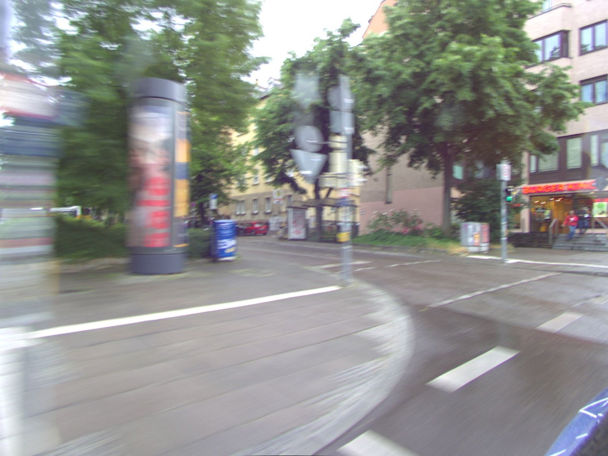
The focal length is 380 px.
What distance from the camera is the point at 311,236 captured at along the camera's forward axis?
26677 mm

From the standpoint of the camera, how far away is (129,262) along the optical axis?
9.46 metres

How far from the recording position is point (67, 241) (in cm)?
1053

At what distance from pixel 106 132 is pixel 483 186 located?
17.6 meters

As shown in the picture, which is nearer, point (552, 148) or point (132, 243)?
point (132, 243)

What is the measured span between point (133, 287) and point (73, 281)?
1.97 m

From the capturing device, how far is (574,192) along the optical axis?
25303 mm

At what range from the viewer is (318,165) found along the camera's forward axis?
8.76 metres

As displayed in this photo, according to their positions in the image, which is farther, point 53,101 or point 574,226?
point 574,226

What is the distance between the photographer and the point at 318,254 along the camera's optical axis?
16.6m

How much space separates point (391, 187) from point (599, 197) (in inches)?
531

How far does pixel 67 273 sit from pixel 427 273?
10.00 m

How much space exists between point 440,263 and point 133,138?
34.9ft

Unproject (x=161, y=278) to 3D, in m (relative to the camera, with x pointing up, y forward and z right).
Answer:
(-1.17, 8.99, -3.44)

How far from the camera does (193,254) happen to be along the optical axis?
42.3ft

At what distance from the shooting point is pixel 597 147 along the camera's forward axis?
23.5 m

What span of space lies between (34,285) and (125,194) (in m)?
3.45

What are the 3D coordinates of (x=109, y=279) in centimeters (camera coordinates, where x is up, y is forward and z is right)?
(-119, 886, -466)

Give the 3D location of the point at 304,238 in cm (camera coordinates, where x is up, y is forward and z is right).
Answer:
(-71, 2643, 1)

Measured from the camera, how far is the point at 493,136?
2139 centimetres

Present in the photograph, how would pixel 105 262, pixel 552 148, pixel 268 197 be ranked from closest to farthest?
pixel 105 262, pixel 552 148, pixel 268 197

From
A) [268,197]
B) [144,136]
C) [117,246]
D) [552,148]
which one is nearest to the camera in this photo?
[144,136]
